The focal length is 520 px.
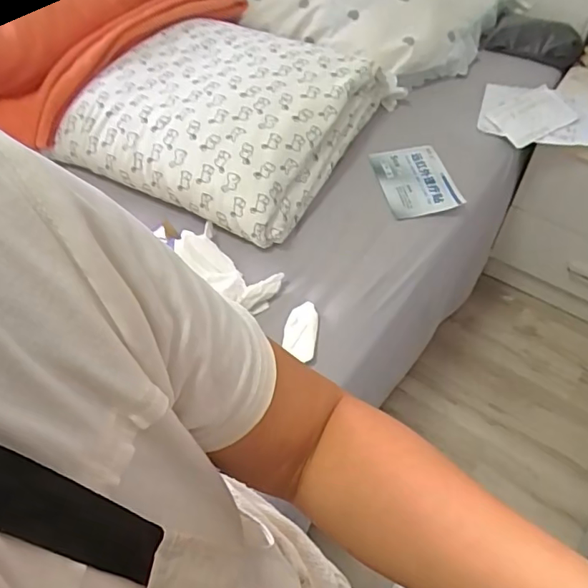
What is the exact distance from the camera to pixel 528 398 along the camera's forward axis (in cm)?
120.8

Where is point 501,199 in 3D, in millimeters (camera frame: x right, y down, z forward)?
(450, -205, 1136)

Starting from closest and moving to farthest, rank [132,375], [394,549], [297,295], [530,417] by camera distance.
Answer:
[132,375] → [394,549] → [297,295] → [530,417]

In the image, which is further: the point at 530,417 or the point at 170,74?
the point at 530,417

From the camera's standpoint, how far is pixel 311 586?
0.517m

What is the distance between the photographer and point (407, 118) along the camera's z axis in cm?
103.8

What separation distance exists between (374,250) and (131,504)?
0.667 metres

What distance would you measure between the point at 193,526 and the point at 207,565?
0.085ft

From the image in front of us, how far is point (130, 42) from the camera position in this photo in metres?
0.965

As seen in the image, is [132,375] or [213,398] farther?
[213,398]

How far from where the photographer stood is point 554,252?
1185mm

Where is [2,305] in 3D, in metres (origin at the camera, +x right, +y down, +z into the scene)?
(-0.100, 0.004, 0.181)

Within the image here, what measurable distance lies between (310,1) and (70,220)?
99.5 cm

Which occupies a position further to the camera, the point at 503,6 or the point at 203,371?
the point at 503,6

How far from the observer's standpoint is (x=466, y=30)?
1.034 meters

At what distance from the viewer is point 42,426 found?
18.8 cm

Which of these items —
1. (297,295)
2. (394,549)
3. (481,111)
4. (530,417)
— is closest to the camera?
(394,549)

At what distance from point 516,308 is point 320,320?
78.1 centimetres

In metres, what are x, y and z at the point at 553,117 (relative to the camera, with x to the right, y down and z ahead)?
(0.500, -0.340, 1.011)

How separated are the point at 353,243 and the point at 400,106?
348 mm

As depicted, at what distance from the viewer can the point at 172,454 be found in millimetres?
244

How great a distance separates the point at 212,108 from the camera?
0.831m

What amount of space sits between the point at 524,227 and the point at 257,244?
2.209 ft
